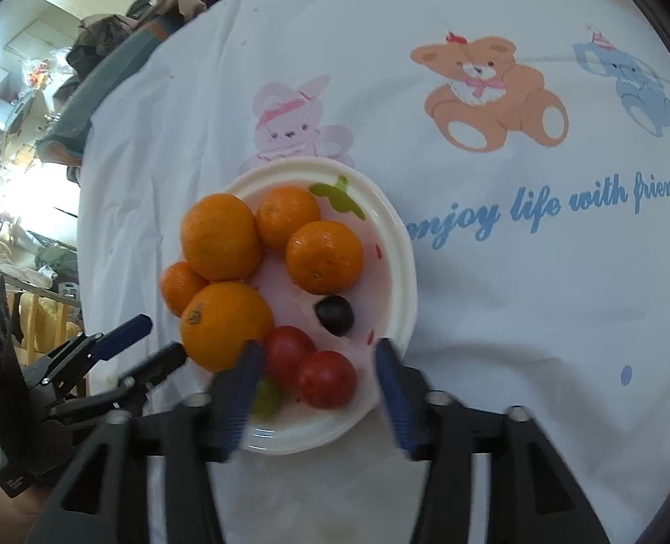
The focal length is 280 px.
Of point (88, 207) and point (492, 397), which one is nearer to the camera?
point (492, 397)

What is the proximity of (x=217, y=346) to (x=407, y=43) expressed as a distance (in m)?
0.284

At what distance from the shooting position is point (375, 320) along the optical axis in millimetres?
150

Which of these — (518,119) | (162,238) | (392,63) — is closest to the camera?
(518,119)

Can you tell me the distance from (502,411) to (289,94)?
0.974 ft

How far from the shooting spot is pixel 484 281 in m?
0.128

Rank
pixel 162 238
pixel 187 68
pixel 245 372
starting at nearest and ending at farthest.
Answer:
1. pixel 245 372
2. pixel 162 238
3. pixel 187 68

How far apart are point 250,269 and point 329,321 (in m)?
0.069

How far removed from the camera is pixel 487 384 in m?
0.114

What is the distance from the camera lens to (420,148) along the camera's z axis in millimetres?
159

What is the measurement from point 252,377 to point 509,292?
12.3 centimetres

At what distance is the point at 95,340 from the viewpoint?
153 mm

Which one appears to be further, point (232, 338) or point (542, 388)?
point (232, 338)

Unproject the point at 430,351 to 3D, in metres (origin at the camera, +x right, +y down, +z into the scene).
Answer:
(0.049, 0.040, 0.132)

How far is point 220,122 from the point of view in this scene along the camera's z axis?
260 millimetres

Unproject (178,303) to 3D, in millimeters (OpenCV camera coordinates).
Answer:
(-113, 23, 180)

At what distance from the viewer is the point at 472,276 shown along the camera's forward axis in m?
0.132

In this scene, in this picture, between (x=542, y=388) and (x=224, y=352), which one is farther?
(x=224, y=352)

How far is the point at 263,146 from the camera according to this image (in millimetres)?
230

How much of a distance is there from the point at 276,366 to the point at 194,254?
0.088m

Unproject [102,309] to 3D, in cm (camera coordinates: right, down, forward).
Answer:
(-29.4, 4.7, 26.4)

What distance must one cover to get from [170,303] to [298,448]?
0.450 feet

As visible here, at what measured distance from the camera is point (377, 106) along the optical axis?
0.182 metres
